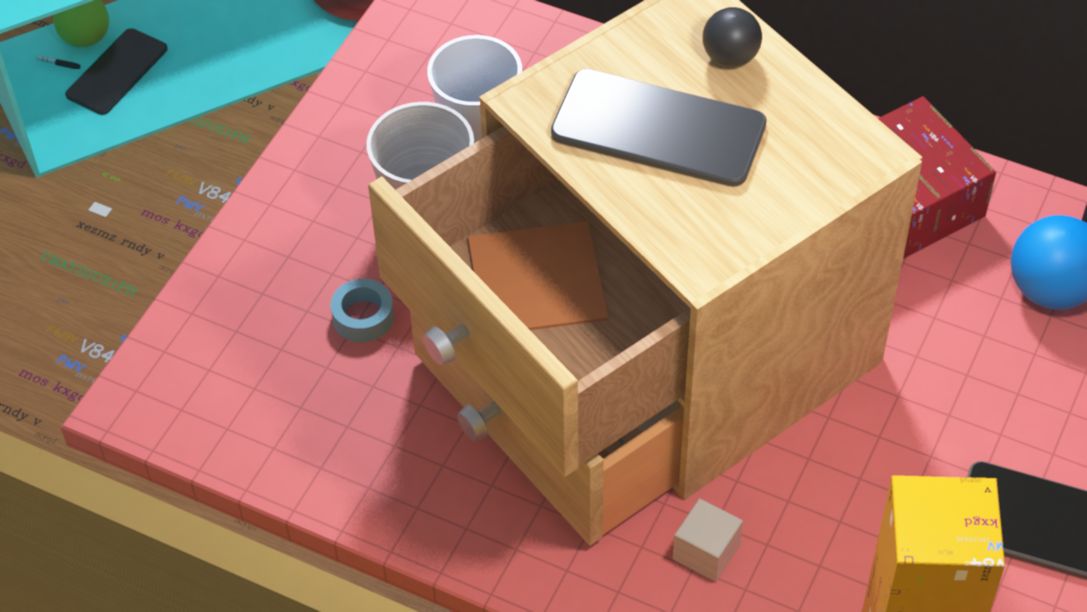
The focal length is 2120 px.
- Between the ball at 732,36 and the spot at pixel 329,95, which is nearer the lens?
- the ball at 732,36
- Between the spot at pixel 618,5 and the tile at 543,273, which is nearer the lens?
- the tile at 543,273
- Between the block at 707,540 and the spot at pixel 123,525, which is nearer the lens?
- the spot at pixel 123,525
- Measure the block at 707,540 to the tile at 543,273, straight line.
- 0.23 m
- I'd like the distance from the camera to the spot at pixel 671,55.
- 1.53 m
